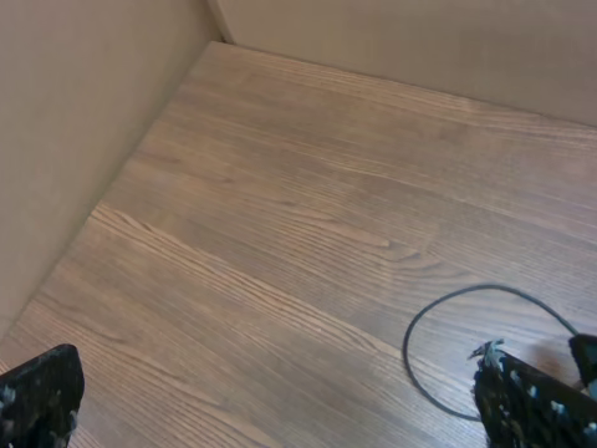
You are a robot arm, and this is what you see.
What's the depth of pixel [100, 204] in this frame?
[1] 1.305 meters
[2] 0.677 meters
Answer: 2
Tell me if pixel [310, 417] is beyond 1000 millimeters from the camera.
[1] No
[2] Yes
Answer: 1
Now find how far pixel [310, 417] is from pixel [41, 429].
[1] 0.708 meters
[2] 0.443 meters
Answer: 2
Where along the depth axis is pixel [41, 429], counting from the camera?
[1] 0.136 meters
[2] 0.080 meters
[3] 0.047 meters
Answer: 2
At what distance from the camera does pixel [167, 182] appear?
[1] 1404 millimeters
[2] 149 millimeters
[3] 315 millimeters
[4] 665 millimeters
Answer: 4
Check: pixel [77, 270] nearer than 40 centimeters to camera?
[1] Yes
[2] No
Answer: 2
